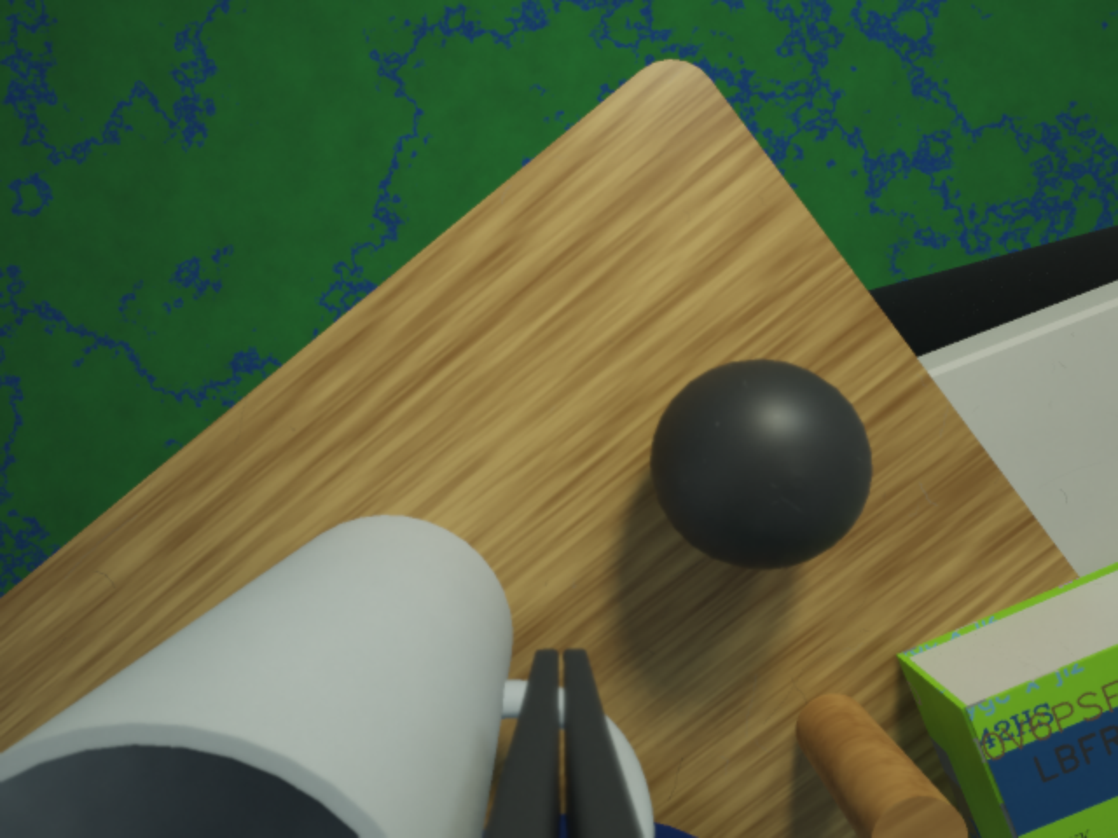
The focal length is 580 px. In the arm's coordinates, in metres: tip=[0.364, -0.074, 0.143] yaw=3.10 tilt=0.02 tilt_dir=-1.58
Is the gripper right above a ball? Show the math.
Ball: pixel (760, 465)
Spot straight below the gripper: (559, 554)
Offset right in the image ~ 0.046 m
Offset up in the image ~ 0.038 m
Image right, in the arm's axes = (cos(yaw), sin(yaw)) = (cos(3.10), sin(3.10)) = (-0.999, 0.042)
Image up, in the arm's axes = (-sin(yaw), cos(yaw)) = (-0.042, -0.999)
Move = offset right * image right + offset up * image up = 0.046 * (-0.999, 0.042) + 0.038 * (-0.042, -0.999) = (-0.048, -0.036) m
New position = tip + move = (0.364, -0.074) + (-0.048, -0.036) = (0.316, -0.110) m
Length of the move = sqrt((-0.048)**2 + (-0.036)**2) = 0.060 m
Lined up (within 0.02 m)? 0.060 >= 0.02, so no
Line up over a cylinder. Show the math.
Cylinder: pixel (872, 774)
Spot straight below the gripper: (559, 554)
Offset right in the image ~ 0.085 m
Offset up in the image ~ -0.051 m
Image right, in the arm's axes = (cos(yaw), sin(yaw)) = (cos(3.10), sin(3.10)) = (-0.999, 0.042)
Image up, in the arm's axes = (-sin(yaw), cos(yaw)) = (-0.042, -0.999)
Move = offset right * image right + offset up * image up = 0.085 * (-0.999, 0.042) + (-0.051) * (-0.042, -0.999) = (-0.083, 0.055) m
New position = tip + move = (0.364, -0.074) + (-0.083, 0.055) = (0.281, -0.019) m
Length of the move = sqrt((-0.083)**2 + 0.055**2) = 0.100 m
Lined up before the move (within 0.02 m)? 0.100 >= 0.02, so no
